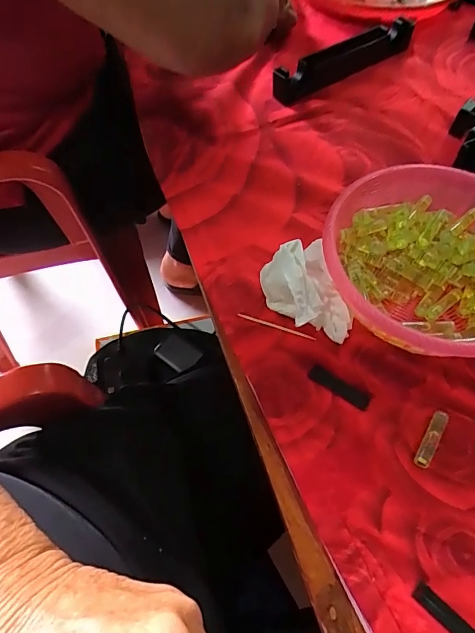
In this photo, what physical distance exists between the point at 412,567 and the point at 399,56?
54.2cm

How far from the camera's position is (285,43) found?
0.519m

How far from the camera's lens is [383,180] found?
0.347 metres

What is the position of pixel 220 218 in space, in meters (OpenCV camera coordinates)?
(-0.015, -0.089, 0.377)

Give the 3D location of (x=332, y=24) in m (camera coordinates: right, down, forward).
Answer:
(0.126, -0.390, 0.551)

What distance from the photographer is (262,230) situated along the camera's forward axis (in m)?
0.373

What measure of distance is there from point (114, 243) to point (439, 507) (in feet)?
1.811

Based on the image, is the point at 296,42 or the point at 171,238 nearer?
the point at 296,42

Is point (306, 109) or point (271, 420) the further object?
point (306, 109)

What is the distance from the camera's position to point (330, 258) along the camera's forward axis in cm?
30.3

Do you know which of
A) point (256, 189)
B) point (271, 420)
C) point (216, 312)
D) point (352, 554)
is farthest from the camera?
point (256, 189)

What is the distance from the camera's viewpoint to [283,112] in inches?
17.87

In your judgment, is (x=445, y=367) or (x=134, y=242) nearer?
(x=445, y=367)

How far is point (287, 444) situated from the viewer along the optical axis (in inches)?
11.18

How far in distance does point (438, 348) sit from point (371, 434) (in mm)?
74

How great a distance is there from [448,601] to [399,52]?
56.1 cm

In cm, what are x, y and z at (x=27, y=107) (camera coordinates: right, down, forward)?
(-22.6, -22.6, 44.6)

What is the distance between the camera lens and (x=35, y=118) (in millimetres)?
452

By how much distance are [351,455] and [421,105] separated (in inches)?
15.38

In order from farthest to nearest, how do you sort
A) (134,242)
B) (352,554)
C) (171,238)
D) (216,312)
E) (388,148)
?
1. (171,238)
2. (134,242)
3. (388,148)
4. (216,312)
5. (352,554)

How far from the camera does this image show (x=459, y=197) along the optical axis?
35.3 cm

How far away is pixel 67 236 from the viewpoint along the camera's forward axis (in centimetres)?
56.5

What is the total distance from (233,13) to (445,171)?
0.675 ft
